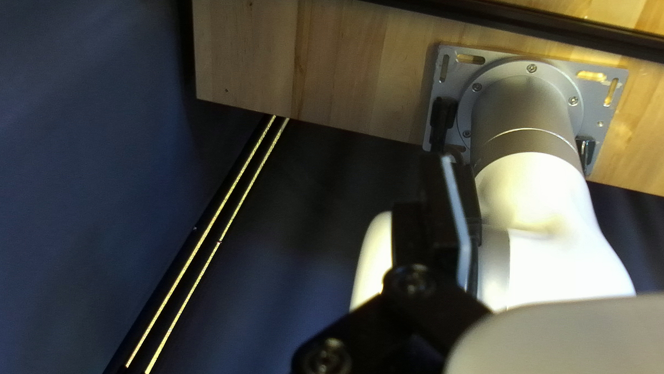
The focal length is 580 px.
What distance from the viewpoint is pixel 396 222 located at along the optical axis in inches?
4.98

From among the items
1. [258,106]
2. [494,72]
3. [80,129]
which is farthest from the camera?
[258,106]

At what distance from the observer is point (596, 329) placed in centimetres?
7.2

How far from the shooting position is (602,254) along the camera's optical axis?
0.340 metres

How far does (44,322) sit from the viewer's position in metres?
0.508

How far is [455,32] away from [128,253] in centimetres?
41.0

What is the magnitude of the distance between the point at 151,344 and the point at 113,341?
5.5 centimetres

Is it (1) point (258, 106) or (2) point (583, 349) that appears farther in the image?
(1) point (258, 106)

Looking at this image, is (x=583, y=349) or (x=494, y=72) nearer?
(x=583, y=349)

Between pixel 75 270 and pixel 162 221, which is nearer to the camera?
pixel 75 270

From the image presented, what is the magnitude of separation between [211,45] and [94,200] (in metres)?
0.196

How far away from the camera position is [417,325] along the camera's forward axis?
0.311ft

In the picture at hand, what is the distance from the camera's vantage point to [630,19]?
0.506 meters

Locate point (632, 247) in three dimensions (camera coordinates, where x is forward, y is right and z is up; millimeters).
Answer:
(723, 389, -78)

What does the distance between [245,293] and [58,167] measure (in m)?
0.352

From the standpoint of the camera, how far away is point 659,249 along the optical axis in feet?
2.385

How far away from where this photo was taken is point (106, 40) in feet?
1.650

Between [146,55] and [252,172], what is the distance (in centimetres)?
37.7

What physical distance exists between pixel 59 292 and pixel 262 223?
0.371m

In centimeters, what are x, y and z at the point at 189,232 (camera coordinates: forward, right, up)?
(79.6, -19.1, -6.1)

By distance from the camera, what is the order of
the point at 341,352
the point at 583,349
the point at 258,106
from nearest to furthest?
1. the point at 583,349
2. the point at 341,352
3. the point at 258,106

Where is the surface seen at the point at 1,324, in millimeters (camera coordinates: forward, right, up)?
(454, -247, -103)

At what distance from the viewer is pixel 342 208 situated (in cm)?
91.1
